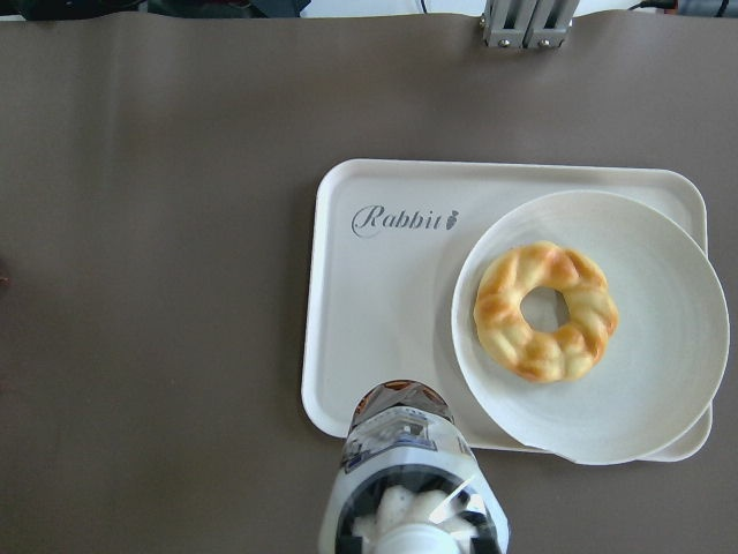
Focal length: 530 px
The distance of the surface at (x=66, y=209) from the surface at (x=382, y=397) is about 355 millimeters.
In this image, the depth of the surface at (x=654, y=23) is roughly 448 millimeters.
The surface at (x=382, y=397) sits 272 millimeters from the camera.
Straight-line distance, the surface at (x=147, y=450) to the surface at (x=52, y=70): 352 millimeters.
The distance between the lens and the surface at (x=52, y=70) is 488 millimeters.
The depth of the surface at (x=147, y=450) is 429 millimeters.
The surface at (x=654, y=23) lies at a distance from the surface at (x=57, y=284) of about 554 millimeters.
